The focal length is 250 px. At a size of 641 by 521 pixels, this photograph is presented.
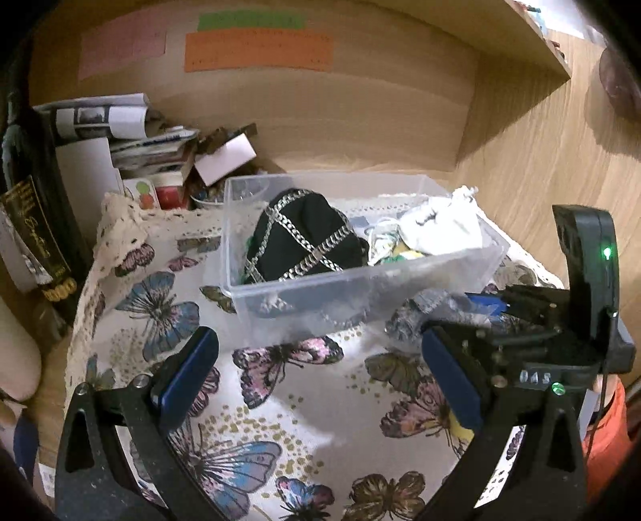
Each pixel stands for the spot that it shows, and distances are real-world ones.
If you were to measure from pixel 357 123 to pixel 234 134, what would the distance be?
0.636 ft

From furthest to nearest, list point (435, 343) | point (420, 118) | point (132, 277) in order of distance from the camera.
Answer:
point (420, 118)
point (132, 277)
point (435, 343)

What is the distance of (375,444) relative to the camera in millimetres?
120

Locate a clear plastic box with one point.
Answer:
(360,288)

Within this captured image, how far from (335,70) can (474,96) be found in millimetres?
303

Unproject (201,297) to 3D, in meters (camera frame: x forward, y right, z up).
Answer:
(0.195, -0.103, -0.031)

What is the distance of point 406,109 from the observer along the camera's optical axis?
34.4cm

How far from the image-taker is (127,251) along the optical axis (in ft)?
0.67

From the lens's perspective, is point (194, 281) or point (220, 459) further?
point (194, 281)

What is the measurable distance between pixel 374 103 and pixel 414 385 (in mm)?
382

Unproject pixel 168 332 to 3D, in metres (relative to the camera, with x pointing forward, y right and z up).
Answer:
(0.162, -0.121, -0.057)

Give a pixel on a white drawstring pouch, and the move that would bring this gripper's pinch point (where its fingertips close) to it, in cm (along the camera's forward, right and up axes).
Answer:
[440, 229], offset (5.8, 10.2, 6.2)

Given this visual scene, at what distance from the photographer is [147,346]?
149 millimetres

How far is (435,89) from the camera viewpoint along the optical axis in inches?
12.78

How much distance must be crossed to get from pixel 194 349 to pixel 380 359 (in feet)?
0.45

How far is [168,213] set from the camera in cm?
22.1

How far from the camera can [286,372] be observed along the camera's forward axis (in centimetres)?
15.6

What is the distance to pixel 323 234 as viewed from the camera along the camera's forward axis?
180mm

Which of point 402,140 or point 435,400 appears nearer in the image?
point 435,400
